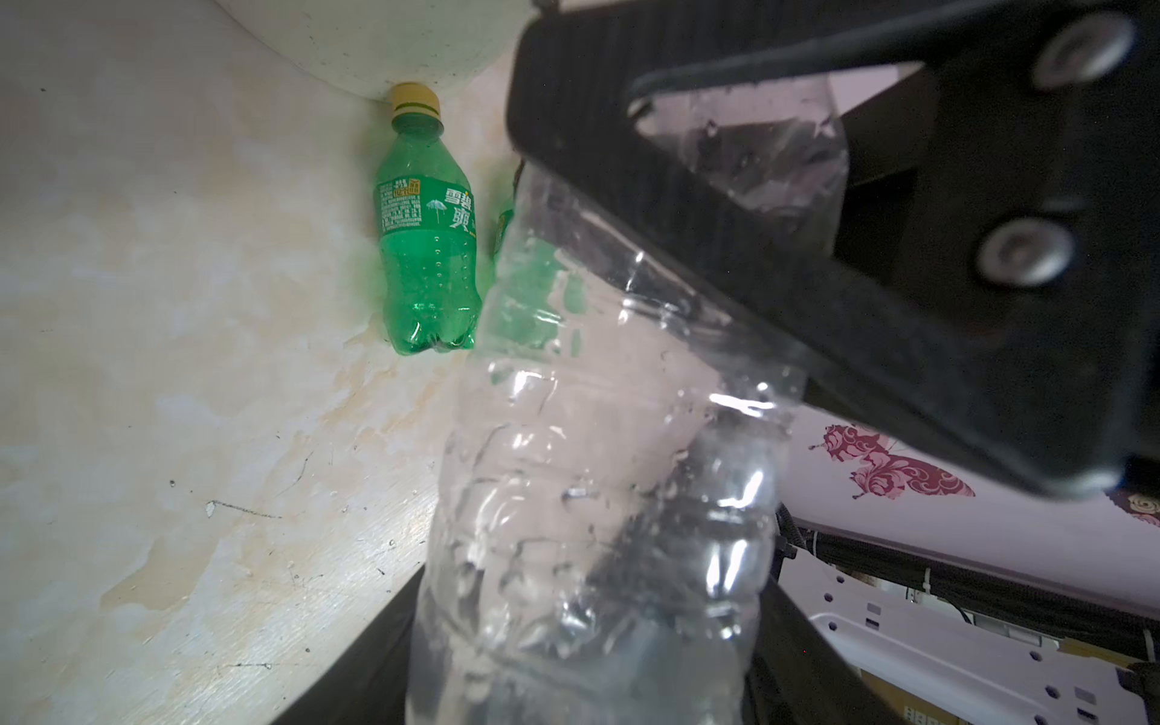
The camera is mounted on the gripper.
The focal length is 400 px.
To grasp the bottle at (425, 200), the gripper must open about 0.057 m.
